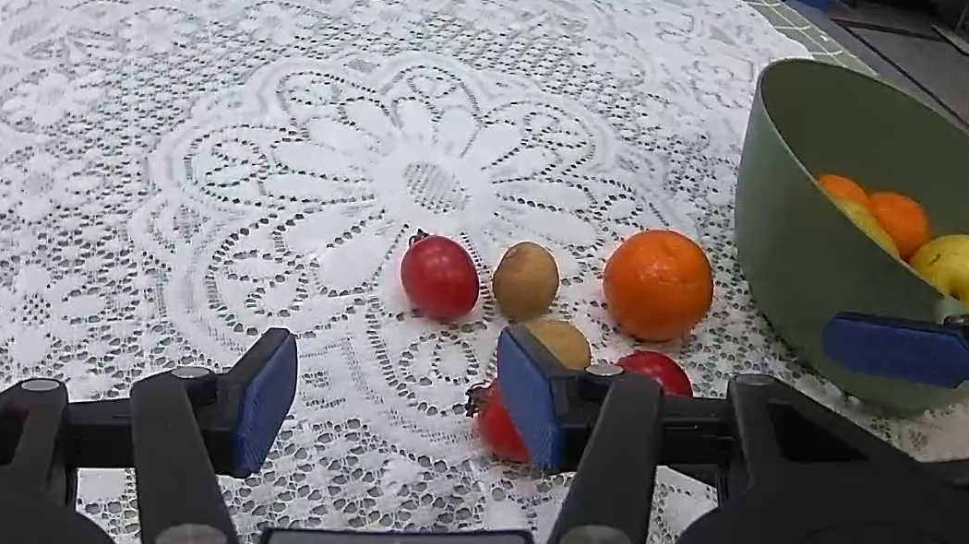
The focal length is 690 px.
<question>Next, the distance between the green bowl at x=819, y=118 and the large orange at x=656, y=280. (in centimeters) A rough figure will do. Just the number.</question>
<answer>17</answer>
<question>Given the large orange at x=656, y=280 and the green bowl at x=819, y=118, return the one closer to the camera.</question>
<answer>large orange</answer>
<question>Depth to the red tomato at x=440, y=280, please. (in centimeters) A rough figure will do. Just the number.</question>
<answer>24</answer>
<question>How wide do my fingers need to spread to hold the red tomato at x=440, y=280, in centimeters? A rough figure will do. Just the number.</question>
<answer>3</answer>
